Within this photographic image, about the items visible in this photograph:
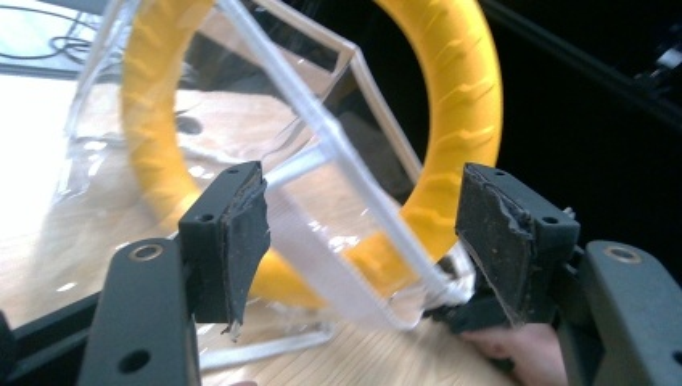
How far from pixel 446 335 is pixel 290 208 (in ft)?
0.973

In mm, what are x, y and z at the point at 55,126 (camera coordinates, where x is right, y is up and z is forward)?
(-272, 64, 329)

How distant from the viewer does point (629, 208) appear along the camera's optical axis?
0.977m

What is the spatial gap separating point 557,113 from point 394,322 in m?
1.096

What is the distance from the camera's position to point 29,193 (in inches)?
10.36

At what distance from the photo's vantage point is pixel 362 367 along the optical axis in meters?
0.294

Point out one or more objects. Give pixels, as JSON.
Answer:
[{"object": "yellow ring", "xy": [468, 97]}]

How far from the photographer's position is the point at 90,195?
0.288 metres

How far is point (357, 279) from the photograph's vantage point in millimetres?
178

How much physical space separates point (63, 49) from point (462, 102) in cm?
204.6

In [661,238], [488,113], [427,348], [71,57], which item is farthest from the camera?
[71,57]

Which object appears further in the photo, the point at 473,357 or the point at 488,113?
the point at 473,357

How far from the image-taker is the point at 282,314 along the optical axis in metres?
0.290

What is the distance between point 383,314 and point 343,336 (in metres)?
0.134

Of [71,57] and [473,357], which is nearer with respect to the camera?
[473,357]

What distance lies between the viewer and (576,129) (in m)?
1.022

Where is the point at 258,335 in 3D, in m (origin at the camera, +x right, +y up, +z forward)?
(-0.064, -0.109, 0.267)

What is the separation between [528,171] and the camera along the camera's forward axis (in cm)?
112.6
